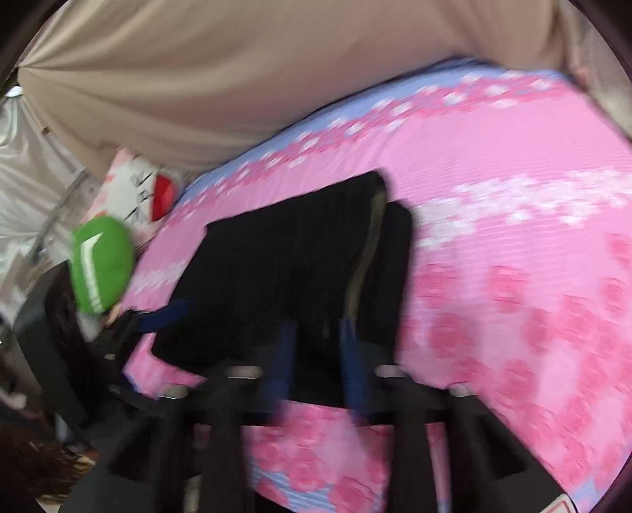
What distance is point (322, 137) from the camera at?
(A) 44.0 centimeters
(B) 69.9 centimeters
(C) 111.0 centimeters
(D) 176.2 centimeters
A
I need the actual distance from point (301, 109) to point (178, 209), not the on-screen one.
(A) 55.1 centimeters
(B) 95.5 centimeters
A
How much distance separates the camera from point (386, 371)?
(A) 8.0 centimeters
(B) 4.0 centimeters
A
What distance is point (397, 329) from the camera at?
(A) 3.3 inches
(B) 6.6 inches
B
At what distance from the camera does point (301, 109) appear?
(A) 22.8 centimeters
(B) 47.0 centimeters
B
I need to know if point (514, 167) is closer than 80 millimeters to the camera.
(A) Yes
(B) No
B
